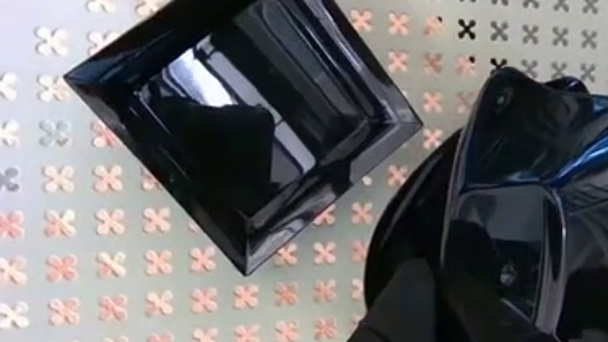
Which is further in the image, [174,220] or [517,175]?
[174,220]

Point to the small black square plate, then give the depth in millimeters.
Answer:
(244, 92), 139 millimeters

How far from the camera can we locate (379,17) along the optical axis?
15.3 centimetres

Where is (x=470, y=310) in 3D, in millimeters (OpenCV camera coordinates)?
(26, 22, 78)

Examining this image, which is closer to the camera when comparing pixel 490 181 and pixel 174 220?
pixel 490 181

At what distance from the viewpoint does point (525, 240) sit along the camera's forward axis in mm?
121

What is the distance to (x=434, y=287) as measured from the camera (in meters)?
0.09

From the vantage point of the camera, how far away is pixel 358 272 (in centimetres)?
15.5

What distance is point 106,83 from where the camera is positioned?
0.430 ft

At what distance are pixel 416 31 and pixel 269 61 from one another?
0.152 ft

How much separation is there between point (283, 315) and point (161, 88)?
2.69 inches

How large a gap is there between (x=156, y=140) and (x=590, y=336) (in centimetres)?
12.1

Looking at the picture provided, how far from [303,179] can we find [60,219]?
0.06 meters

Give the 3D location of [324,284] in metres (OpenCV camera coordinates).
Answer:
(0.006, 0.033, 0.152)

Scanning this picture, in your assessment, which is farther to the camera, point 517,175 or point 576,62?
point 576,62

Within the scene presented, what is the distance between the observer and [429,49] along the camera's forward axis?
0.15m

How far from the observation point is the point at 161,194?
0.14m

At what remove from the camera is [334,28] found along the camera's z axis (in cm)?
13.9

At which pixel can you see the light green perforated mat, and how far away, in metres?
(13, 271), 0.140 metres
